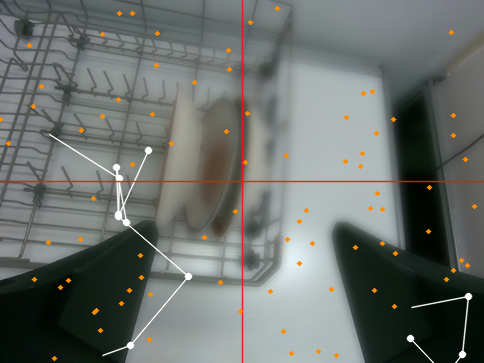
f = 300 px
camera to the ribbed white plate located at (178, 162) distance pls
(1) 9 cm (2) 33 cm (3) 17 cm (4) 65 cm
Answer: 2
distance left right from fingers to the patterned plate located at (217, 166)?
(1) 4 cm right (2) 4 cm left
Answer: 2
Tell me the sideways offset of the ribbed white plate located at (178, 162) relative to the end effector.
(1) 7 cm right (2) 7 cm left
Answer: 2
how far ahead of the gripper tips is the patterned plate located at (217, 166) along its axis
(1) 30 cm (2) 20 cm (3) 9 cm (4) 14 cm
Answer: 2
